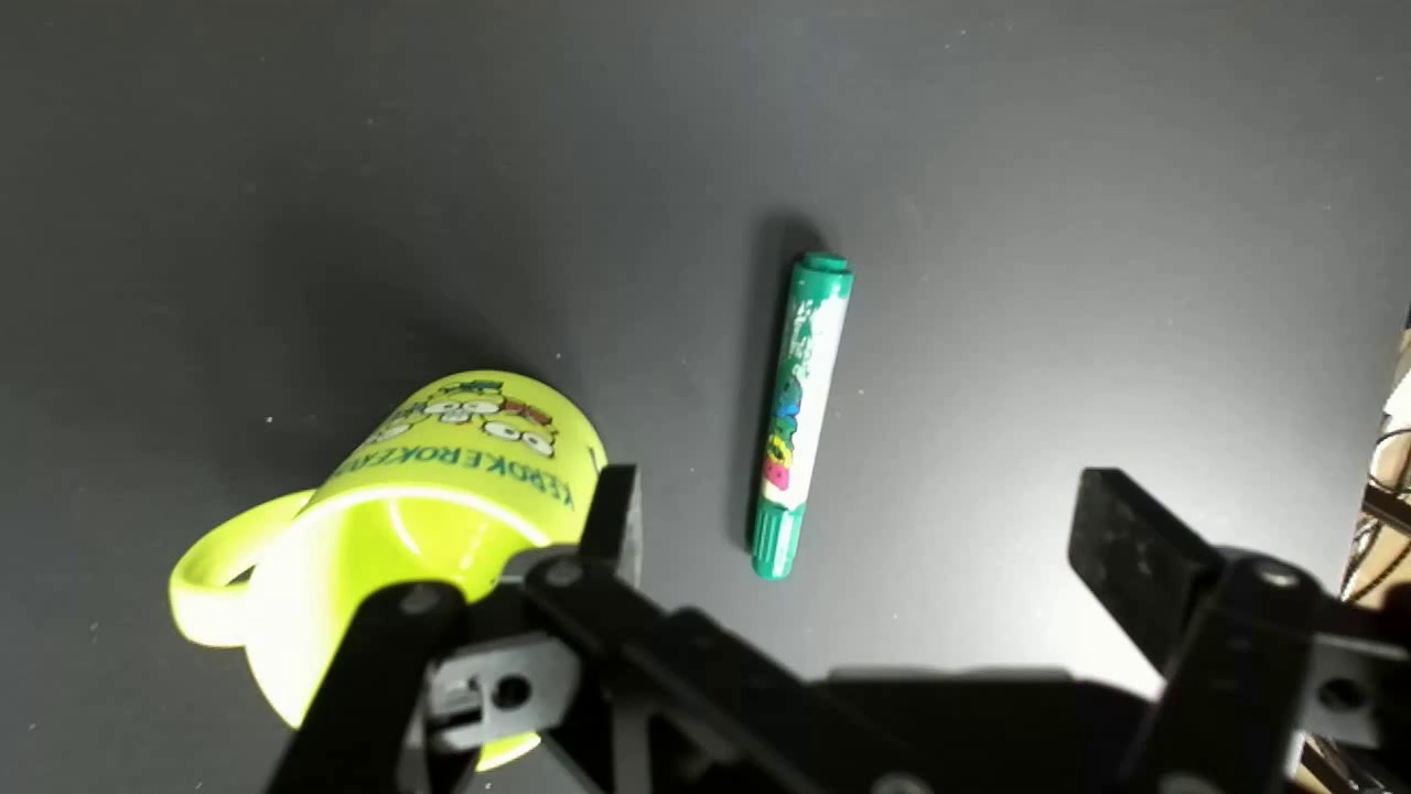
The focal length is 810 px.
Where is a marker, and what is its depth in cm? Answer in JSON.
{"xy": [820, 288], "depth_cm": 25.7}
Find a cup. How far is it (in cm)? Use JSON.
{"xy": [463, 486], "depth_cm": 19.4}
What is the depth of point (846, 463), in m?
0.300
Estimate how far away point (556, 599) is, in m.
0.108
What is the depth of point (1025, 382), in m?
0.292
